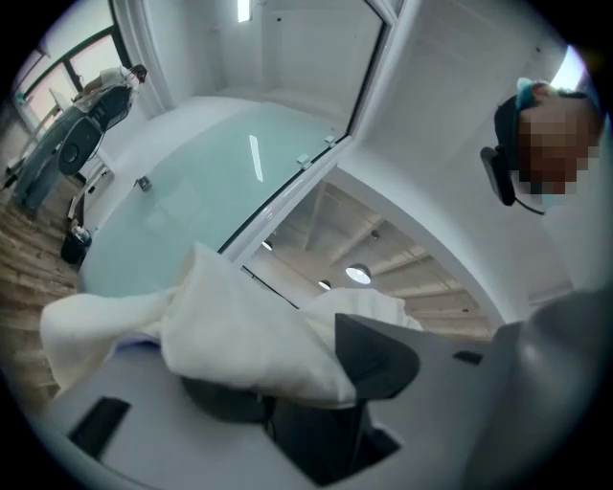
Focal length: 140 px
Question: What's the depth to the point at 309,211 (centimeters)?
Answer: Roughly 400.6cm from the viewpoint.

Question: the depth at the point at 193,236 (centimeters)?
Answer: The camera is 54.8cm from the point at 193,236.

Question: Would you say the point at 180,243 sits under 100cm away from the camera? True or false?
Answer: true

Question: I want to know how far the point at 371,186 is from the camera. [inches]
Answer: It's roughly 41.8in from the lens.

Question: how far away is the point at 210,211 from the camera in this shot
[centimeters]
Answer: 59.9cm, roughly.

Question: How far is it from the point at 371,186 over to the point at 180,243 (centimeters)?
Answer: The distance is about 130.3cm.

